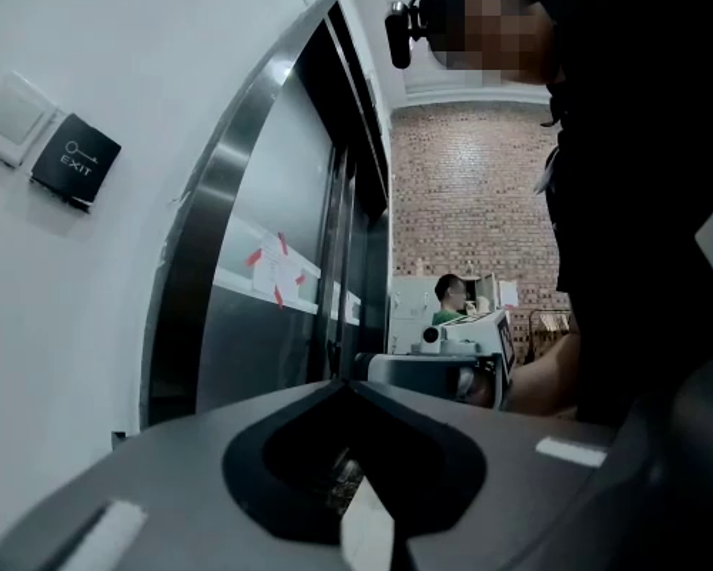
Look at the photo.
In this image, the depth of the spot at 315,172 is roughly 1113 mm.
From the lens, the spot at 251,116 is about 327 mm away.
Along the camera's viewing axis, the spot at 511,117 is 2666 mm out.
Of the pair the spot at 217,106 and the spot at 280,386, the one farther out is the spot at 280,386.
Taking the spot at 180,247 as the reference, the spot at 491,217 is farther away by 2195 mm.
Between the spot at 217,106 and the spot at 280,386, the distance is 900 mm.
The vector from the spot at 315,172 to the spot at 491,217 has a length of 2351 mm.
